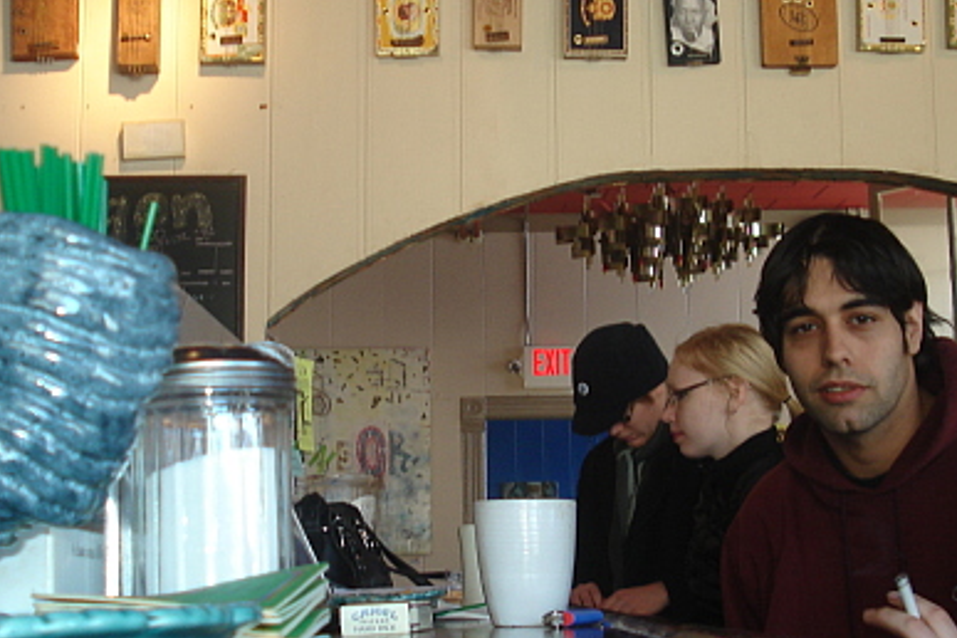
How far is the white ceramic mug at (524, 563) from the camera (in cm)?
118.8
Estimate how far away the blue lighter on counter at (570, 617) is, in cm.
113.7
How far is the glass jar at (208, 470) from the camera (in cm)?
76.8
